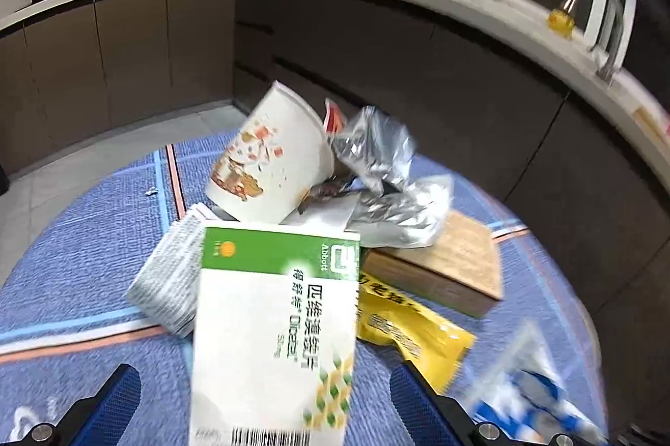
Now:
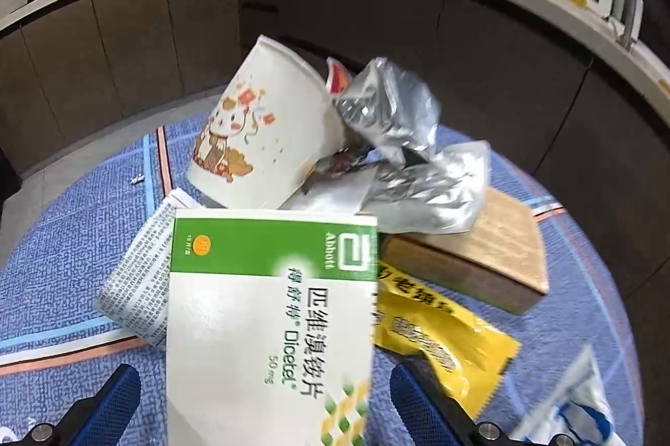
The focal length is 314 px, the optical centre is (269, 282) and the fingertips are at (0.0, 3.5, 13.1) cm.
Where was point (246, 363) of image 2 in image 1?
[259, 341]
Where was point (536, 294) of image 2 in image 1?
[491, 300]
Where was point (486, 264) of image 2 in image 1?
[447, 274]
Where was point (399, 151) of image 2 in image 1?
[379, 182]
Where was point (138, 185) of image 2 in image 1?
[152, 197]
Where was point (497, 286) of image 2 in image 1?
[457, 292]
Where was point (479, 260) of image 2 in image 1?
[441, 271]
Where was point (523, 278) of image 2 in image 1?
[479, 286]
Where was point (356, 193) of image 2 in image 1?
[342, 214]
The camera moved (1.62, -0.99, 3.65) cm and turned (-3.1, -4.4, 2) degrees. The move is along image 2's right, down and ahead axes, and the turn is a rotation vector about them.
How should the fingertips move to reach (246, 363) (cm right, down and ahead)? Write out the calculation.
Same point in image 1: (259, 341)
Lens distortion: small
Without the rotation = (259, 341) rotated by (3.1, 4.4, -2) degrees = (285, 323)
Disparity in y = 323 - 363 = -40 px
Pixels from centre = 323 - 282 = 41 px
Depth = (focal length × move down - pixels from centre × move ahead) / disparity = (314 × (-0.99) - 41 × 3.65) / (-40) = (-310.86 - 149.65) / (-40) = -460.51 / (-40) = 11.5 cm
Right of the camera = (x - centre x) × depth / focal length = (246 - 269) × 11.5 / 314 = -0.8 cm
Down from the camera = (y - centre y) × depth / focal length = (363 - 282) × 11.5 / 314 = 3.0 cm
Offset = (right, down, depth) - fingertips = (-0.8, 3.0, 11.5) - (0.0, 3.5, 13.1) = (-0.8, -0.5, -1.6) cm
Would the fingertips close on that exact spot? yes
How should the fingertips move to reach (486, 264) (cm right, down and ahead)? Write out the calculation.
Same point in image 1: (447, 274)
Lens distortion: too large to triangulate
Depth ≈ 14.5 cm
Right of the camera ≈ 12.2 cm
Down from the camera ≈ -1.0 cm
Offset = (right, down, depth) - fingertips = (12.2, -1.0, 14.5) - (0.0, 3.5, 13.1) = (12.2, -4.5, 1.4) cm
Would the fingertips close on that exact spot? no
